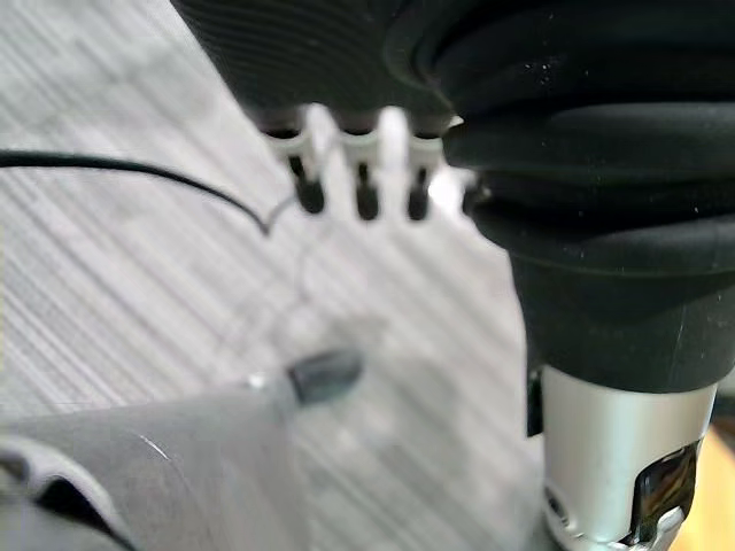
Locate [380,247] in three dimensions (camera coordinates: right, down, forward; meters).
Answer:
(0.005, -0.067, 0.614)

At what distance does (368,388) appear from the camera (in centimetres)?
55.4

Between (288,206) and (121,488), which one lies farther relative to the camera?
(288,206)

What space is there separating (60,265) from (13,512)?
1.570 ft

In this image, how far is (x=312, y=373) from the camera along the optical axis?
1.741ft

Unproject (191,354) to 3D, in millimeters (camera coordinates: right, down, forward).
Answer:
(-266, 99, 493)

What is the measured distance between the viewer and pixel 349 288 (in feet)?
1.911

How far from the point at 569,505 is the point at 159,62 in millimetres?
777

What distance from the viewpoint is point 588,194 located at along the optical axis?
0.188 ft

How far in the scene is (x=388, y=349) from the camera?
0.577m

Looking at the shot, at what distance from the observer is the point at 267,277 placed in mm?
548

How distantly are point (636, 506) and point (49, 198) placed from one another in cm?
67.6

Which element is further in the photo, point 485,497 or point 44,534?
point 485,497

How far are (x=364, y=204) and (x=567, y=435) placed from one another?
15.3 centimetres

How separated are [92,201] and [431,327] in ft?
1.809

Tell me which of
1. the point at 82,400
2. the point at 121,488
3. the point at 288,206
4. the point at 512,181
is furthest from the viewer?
the point at 288,206

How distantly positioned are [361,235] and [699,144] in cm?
57.2

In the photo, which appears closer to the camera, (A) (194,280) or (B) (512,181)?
(B) (512,181)

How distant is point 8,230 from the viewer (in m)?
0.457

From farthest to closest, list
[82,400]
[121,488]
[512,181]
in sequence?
1. [82,400]
2. [121,488]
3. [512,181]

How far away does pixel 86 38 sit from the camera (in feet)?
1.825

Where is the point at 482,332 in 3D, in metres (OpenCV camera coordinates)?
(0.191, 0.086, 0.630)

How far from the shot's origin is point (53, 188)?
1.590 ft
